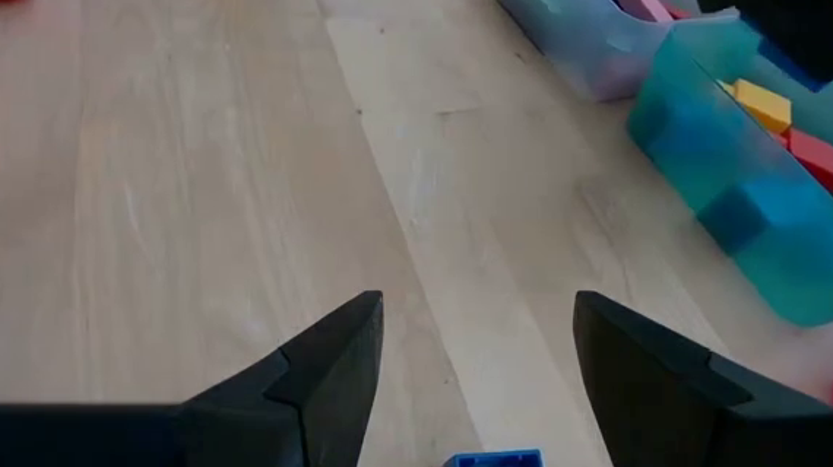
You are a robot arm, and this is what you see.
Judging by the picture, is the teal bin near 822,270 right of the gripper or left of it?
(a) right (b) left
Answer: a
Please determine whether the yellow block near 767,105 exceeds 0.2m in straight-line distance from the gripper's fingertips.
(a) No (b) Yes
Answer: b
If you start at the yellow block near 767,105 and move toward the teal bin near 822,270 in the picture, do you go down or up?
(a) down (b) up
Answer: a
